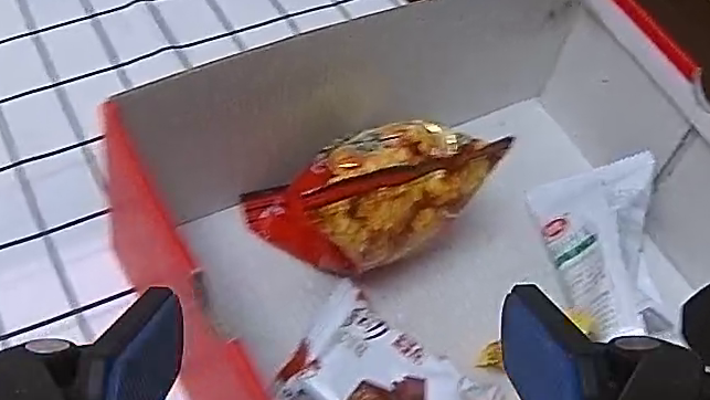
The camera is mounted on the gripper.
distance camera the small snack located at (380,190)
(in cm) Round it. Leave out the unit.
34
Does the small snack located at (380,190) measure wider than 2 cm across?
yes
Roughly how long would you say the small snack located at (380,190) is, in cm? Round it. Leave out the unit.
10
